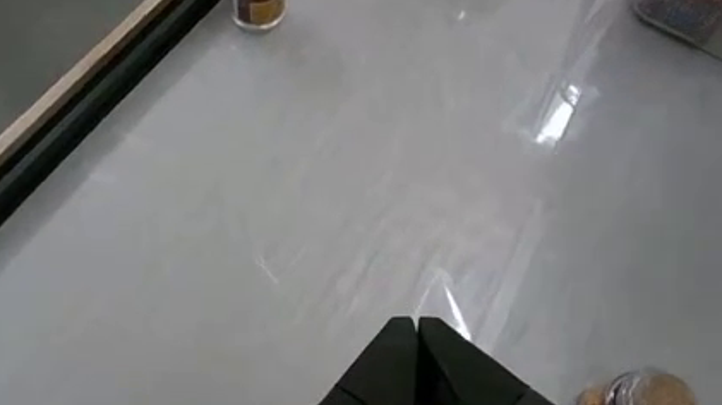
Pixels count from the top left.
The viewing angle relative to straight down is 29°.
